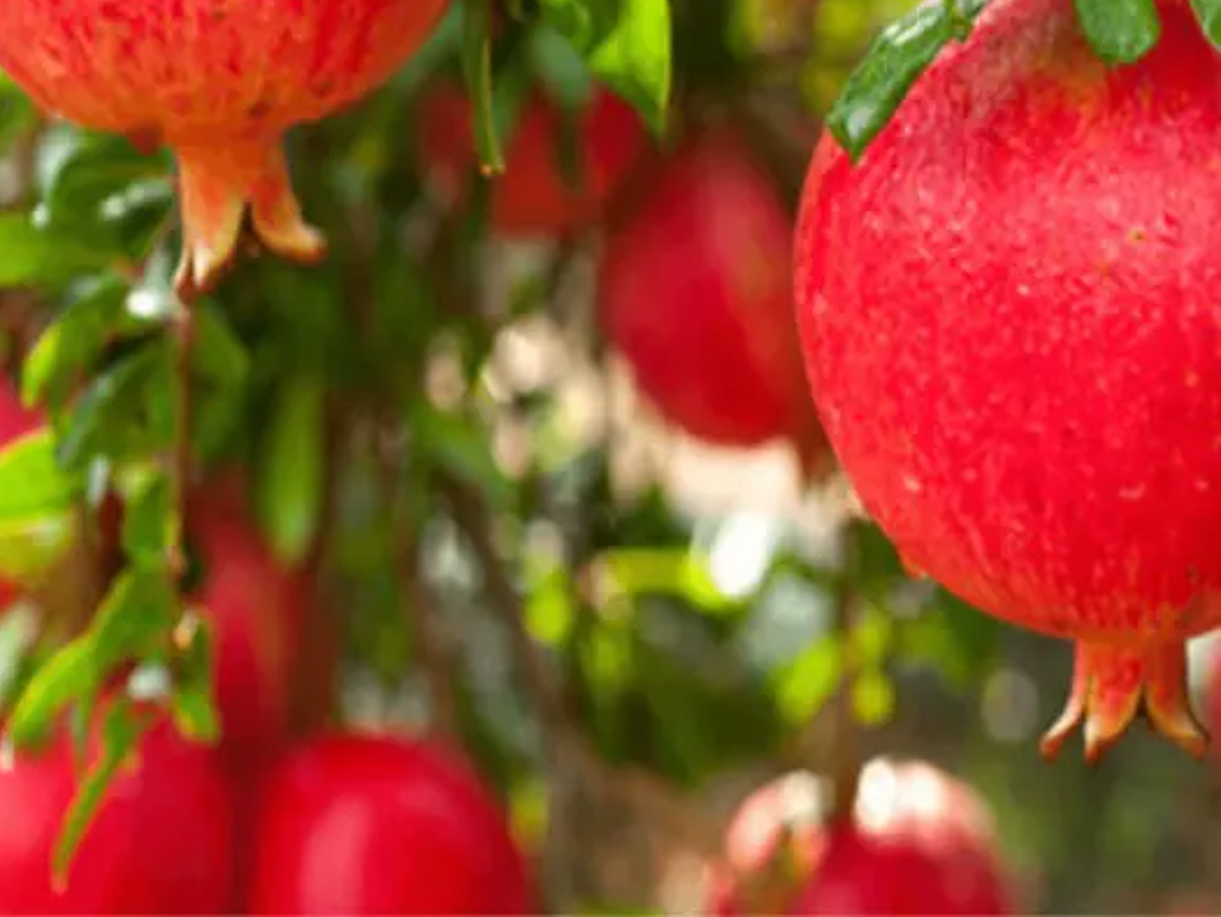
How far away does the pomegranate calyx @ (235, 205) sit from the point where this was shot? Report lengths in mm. 675 mm
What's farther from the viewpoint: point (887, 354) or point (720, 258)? point (720, 258)
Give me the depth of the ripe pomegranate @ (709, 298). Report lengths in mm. 1043 mm
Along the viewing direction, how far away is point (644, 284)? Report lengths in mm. 1056 mm
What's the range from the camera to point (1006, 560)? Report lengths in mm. 605 mm
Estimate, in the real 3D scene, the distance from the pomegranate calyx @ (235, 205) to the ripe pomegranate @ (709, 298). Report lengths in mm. 383 mm
